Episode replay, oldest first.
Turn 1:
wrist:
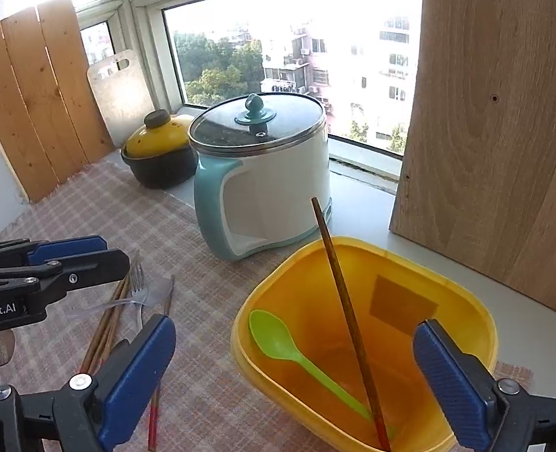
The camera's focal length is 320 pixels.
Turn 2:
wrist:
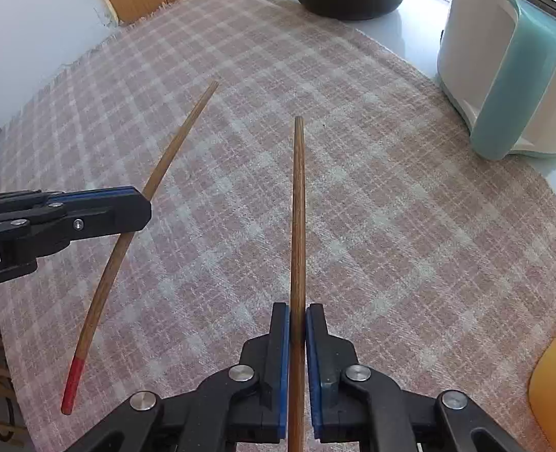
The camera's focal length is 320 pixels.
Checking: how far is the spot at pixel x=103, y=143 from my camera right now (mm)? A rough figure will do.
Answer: 308mm
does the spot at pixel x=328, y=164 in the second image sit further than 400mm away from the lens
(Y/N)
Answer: N
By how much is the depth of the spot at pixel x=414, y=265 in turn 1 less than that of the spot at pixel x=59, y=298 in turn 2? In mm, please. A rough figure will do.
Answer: 50mm
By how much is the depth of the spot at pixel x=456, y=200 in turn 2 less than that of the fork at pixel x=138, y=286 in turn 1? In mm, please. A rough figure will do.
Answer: 168mm
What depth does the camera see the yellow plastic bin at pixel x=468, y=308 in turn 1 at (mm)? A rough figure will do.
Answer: 164mm
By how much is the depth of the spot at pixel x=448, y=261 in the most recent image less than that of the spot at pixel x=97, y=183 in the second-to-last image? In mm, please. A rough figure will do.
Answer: 406mm
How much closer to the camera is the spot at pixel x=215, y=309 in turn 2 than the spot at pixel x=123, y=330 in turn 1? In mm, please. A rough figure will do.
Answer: 122mm
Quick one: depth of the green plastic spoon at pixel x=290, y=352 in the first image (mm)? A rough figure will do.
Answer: 194mm
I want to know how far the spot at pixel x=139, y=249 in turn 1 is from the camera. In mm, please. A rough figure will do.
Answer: 434mm
